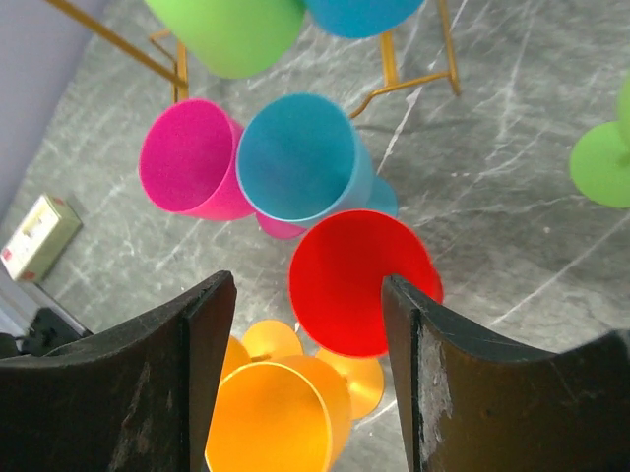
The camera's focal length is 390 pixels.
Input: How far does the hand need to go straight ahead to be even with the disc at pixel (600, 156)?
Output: 17.3 centimetres
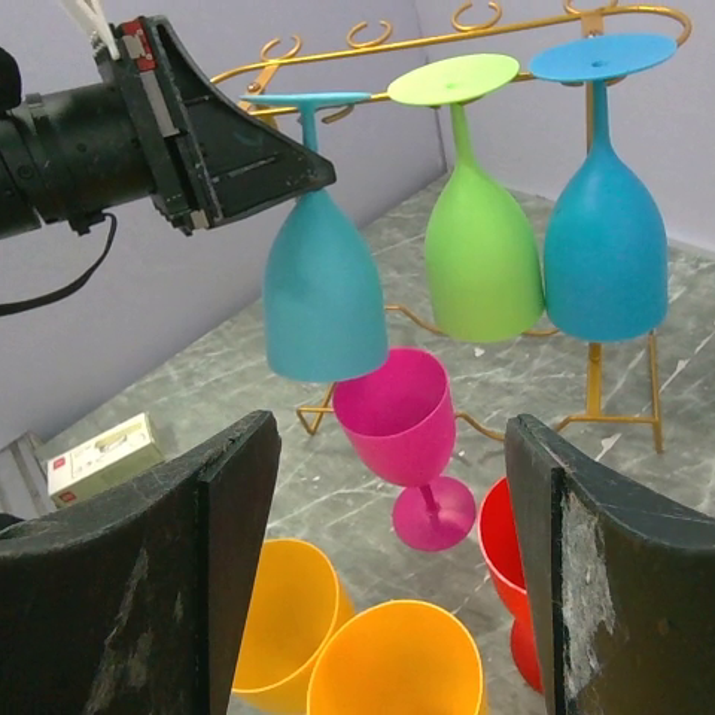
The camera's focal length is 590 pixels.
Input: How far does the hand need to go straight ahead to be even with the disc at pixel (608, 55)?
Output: 23.9 centimetres
